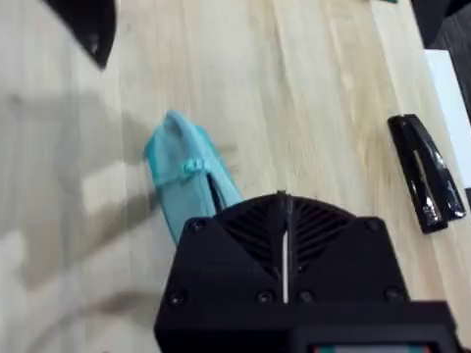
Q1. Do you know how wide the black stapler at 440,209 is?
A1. 5.8 cm

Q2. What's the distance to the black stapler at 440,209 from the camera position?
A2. 50.1 cm

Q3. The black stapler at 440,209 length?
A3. 17.3 cm

